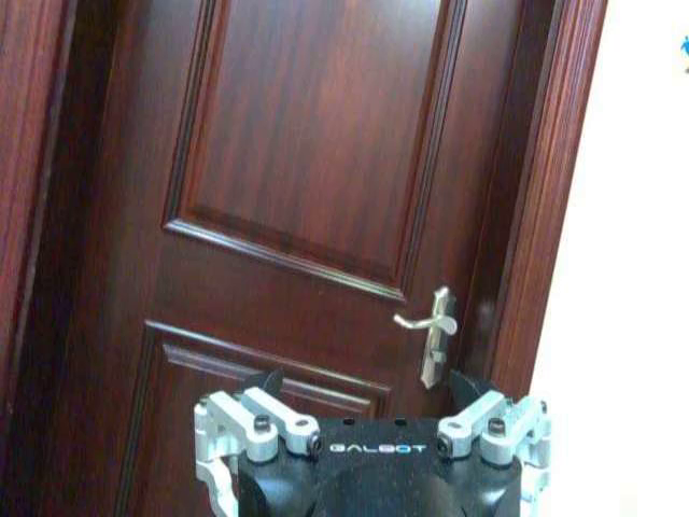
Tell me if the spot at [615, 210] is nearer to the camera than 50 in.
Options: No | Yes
Yes
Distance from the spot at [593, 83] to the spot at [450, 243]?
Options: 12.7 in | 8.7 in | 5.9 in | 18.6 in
12.7 in
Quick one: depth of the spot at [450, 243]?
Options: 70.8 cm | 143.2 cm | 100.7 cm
70.8 cm
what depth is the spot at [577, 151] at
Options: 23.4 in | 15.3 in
23.4 in
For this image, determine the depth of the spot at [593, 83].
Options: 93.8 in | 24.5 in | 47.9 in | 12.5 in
24.5 in
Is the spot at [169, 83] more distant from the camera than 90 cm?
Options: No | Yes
No
